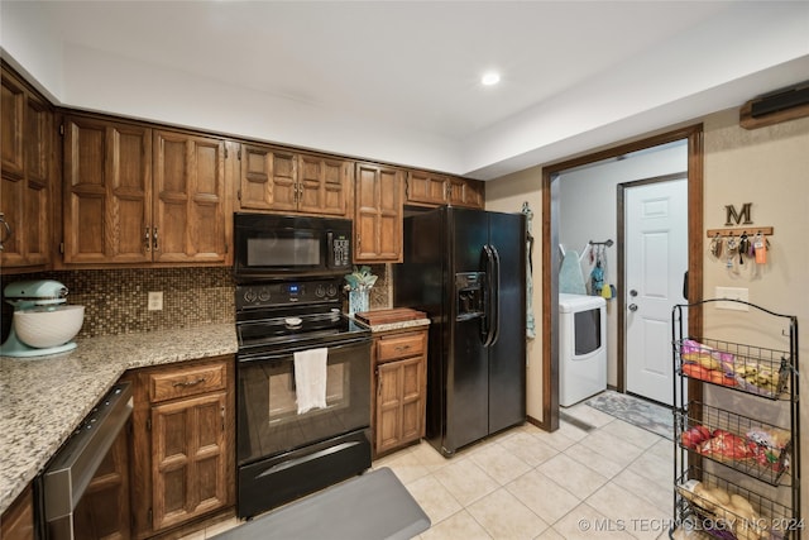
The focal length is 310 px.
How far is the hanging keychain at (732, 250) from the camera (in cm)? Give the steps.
Endpoints: (733, 236), (729, 268)
Actual span ~ 17.0 cm
Span in the image = sqrt((733 - 729)**2 + (268 - 236)**2) = 32 px
Depth = focal length * actual span / span in the image = 310 * 17.0 / 32 = 164.7 cm
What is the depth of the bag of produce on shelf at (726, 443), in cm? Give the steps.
Endpoints: (702, 442), (752, 458)
Actual span ~ 26.3 cm
Span in the image = sqrt((752 - 702)**2 + (458 - 442)**2) = 52 px
Depth = focal length * actual span / span in the image = 310 * 26.3 / 52 = 156.8 cm
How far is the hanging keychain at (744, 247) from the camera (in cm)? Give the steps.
Endpoints: (746, 234), (740, 265)
Actual span ~ 16.0 cm
Span in the image = sqrt((746 - 740)**2 + (265 - 234)**2) = 32 px
Depth = focal length * actual span / span in the image = 310 * 16.0 / 32 = 155.0 cm
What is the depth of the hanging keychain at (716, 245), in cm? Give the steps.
Endpoints: (717, 235), (716, 258)
Actual span ~ 13.0 cm
Span in the image = sqrt((717 - 716)**2 + (258 - 235)**2) = 23 px
Depth = focal length * actual span / span in the image = 310 * 13.0 / 23 = 175.2 cm
